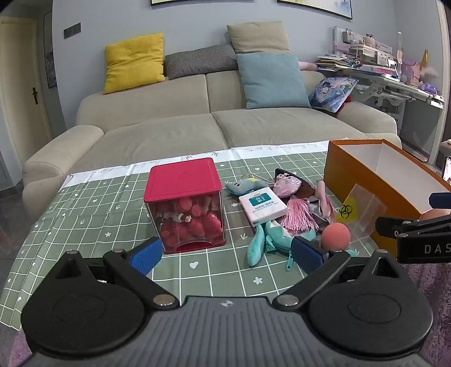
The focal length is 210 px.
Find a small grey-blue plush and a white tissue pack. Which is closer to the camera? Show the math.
Small grey-blue plush: pixel (245, 187), depth ≈ 45.2 cm
White tissue pack: pixel (263, 207), depth ≈ 37.1 cm
Depths: 37.1 < 45.2
Answer: white tissue pack
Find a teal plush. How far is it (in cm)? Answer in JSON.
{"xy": [256, 247], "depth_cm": 30.8}
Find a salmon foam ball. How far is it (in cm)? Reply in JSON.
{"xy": [336, 236], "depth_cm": 30.3}
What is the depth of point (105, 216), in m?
0.422
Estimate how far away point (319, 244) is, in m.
0.323
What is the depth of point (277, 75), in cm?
120.4
